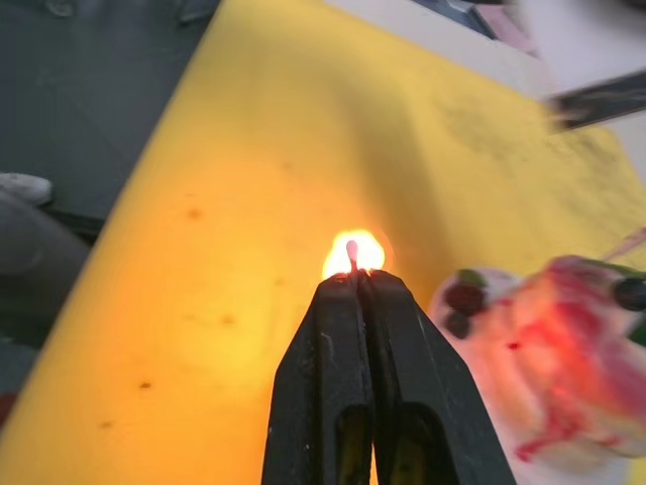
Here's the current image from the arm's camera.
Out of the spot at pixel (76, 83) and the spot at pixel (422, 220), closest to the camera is the spot at pixel (422, 220).
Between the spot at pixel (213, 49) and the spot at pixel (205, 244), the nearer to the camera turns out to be the spot at pixel (205, 244).
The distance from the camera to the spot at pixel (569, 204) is 15 inches.
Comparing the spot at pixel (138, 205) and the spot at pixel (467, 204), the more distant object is the spot at pixel (467, 204).
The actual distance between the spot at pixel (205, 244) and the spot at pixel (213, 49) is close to 7 inches.
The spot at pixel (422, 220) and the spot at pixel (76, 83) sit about 39 inches from each other.
